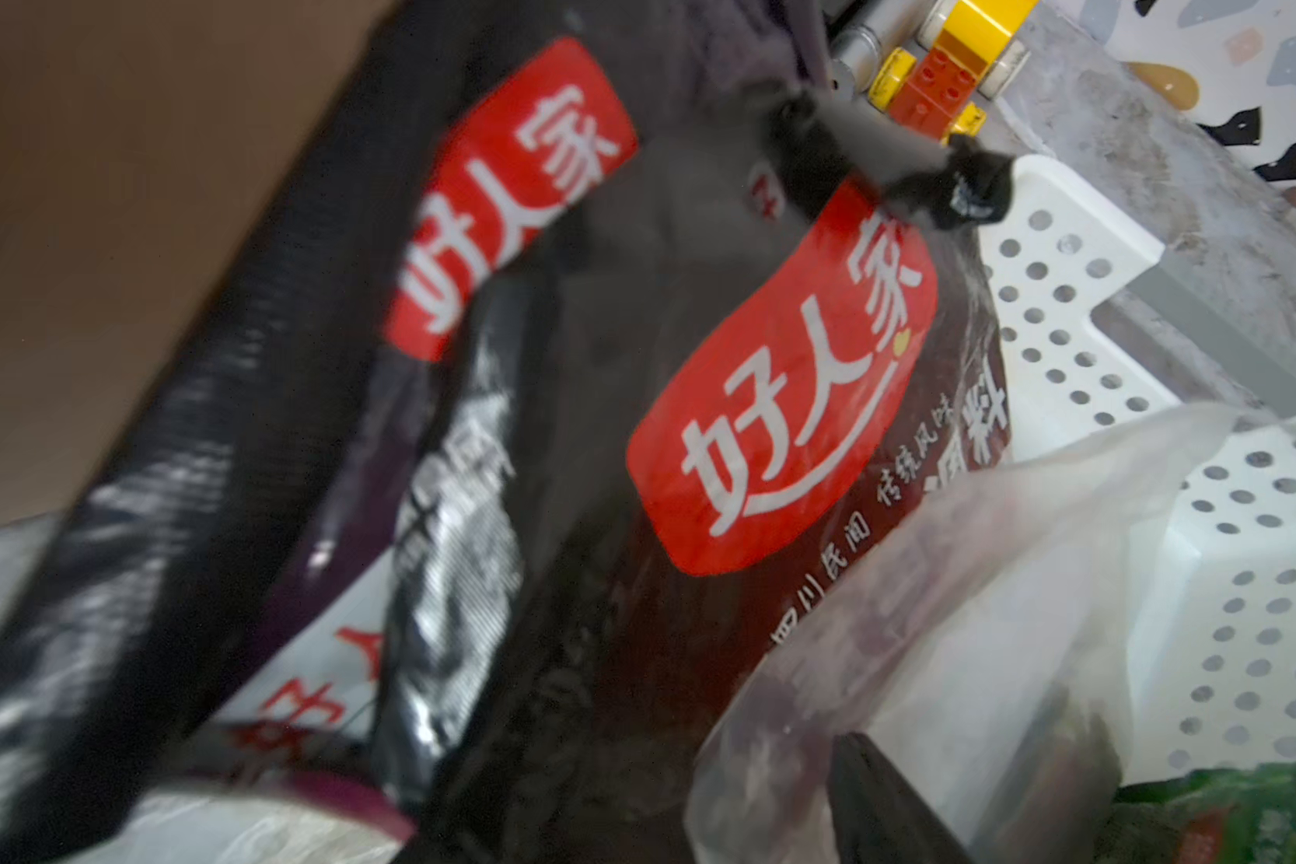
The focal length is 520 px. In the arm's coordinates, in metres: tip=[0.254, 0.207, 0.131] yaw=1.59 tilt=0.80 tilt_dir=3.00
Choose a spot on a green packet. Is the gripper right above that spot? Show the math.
Green packet: at (1224, 850)
Going straight down, the gripper lands at: (638, 702)
Gap right in the picture ≈ 0.148 m
Gap up in the picture ≈ -0.028 m
Picture right, in the arm's axes = (cos(yaw), sin(yaw)) = (cos(1.59), sin(1.59)) = (-0.019, 1.000)
Picture up, in the arm's axes = (-sin(yaw), cos(yaw)) = (-1.000, -0.019)
Move = gap right * picture right + gap up * picture up = 0.148 * (-0.019, 1.000) + (-0.028) * (-1.000, -0.019) = (0.025, 0.149) m
New position = tip + move = (0.254, 0.207) + (0.025, 0.149) = (0.279, 0.356) m
Distance to move = sqrt(0.025^2 + 0.149^2) = 0.151 m
Lined up (within 0.02 m)? 0.151 >= 0.02, so no
